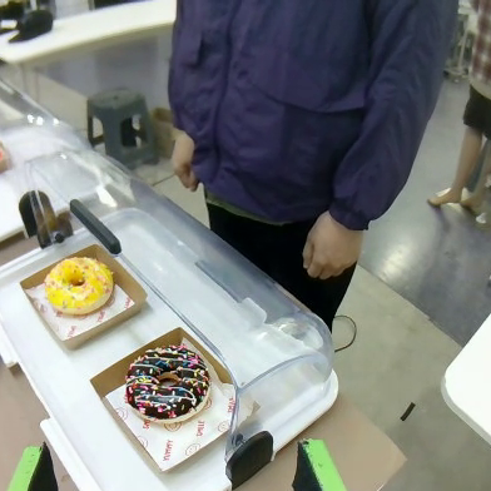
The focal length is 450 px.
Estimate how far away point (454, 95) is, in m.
3.541
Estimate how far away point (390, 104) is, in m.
0.514
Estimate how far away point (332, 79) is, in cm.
52.7
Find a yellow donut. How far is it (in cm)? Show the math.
Location: (79, 284)
Edges: (45, 286), (113, 286)
Apparent size = 113 - 45 = 68 px
Physical size ≈ 9.3 cm
Distance from the camera = focal length · physical size / apparent size = 450 · 9.3 / 68 = 61.5 cm
